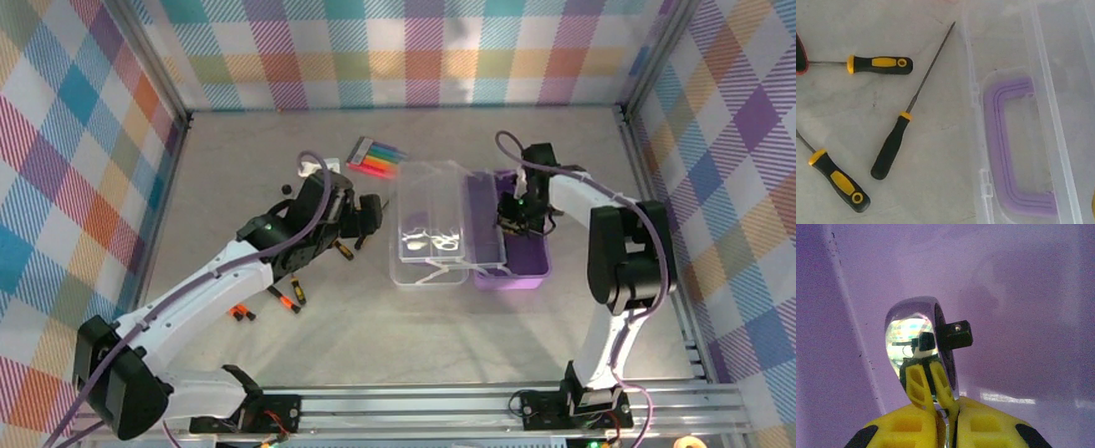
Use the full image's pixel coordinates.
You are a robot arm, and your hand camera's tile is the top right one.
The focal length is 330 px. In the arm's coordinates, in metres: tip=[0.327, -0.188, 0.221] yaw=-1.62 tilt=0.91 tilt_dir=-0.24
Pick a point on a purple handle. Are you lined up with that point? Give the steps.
Purple handle: at (1000, 153)
Going straight down, the gripper lands at: (869, 212)
Error right in the picture ~ 0.119 m
Error up in the picture ~ 0.051 m
Picture right, in the arm's axes = (cos(yaw), sin(yaw)) = (cos(-1.62), sin(-1.62)) = (-0.049, -0.999)
Picture up, in the arm's axes = (-sin(yaw), cos(yaw)) = (0.999, -0.049)
Move = error right * picture right + error up * picture up = 0.119 * (-0.049, -0.999) + 0.051 * (0.999, -0.049) = (0.045, -0.121) m
Goal = tip + move = (0.327, -0.188) + (0.045, -0.121) = (0.372, -0.309) m
Distance to move = sqrt(0.045**2 + (-0.121)**2) = 0.129 m
Lined up (within 0.02 m)? 0.129 >= 0.02, so no
